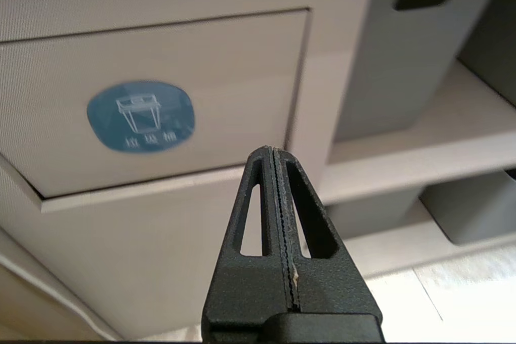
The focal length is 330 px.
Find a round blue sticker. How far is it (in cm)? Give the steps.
Position in the image: (140, 113)
Edge pixels: (88, 119), (194, 114)
Size in the image = √((194 - 88)² + (119 - 114)²) = 106 px
True size ≈ 10.1 cm
Depth = focal length · true size / size in the image = 330 · 10.1 / 106 = 31.4 cm
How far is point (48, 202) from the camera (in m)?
0.39
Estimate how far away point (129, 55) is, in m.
0.27
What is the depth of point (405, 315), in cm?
86.1
